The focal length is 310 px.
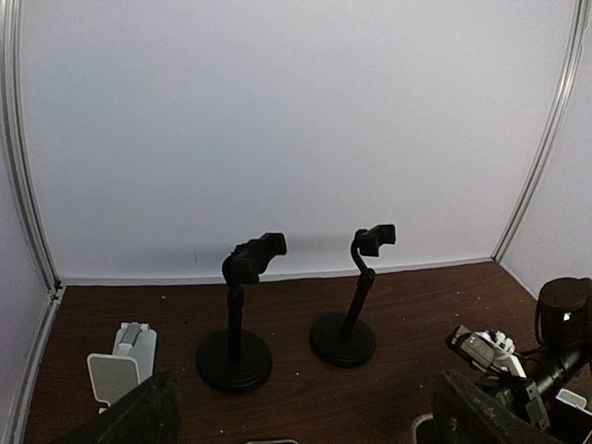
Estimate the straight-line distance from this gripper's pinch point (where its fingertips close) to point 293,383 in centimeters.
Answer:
36.2

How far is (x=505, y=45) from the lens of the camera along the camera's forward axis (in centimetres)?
51.4

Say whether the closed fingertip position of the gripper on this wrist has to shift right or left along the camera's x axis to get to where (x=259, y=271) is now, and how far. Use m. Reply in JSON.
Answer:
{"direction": "left", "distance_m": 0.047}

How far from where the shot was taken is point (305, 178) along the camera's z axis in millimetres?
555

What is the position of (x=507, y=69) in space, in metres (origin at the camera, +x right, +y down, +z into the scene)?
(0.470, -0.374, 0.549)

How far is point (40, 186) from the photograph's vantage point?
39.8cm

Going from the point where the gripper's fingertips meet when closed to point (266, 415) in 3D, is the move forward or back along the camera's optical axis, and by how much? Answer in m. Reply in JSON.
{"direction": "forward", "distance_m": 0.268}

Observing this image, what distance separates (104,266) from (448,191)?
761mm

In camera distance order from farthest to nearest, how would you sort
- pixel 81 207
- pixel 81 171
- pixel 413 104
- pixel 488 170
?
1. pixel 488 170
2. pixel 413 104
3. pixel 81 207
4. pixel 81 171

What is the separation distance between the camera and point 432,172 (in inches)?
24.95

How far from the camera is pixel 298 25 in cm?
41.0

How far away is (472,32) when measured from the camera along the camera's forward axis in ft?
1.58

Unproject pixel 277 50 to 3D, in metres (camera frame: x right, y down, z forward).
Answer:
(-0.041, -0.279, 0.424)

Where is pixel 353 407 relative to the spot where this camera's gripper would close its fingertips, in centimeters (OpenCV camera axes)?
(6.9, 19.7, 29.8)

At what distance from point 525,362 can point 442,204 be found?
1.579 feet

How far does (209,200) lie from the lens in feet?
1.71

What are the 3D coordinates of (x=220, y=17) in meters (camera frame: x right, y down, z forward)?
(-0.123, -0.313, 0.371)

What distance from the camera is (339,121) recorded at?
0.52 metres

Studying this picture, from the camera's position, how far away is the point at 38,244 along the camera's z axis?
42.1cm

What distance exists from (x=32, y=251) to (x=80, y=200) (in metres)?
0.13

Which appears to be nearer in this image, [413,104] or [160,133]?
[160,133]

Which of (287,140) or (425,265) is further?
(425,265)

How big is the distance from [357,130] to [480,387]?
0.45m

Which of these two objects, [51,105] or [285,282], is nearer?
[51,105]

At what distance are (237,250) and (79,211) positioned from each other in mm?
355

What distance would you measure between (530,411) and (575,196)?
707 millimetres

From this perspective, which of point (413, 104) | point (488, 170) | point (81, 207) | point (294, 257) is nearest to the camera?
point (81, 207)
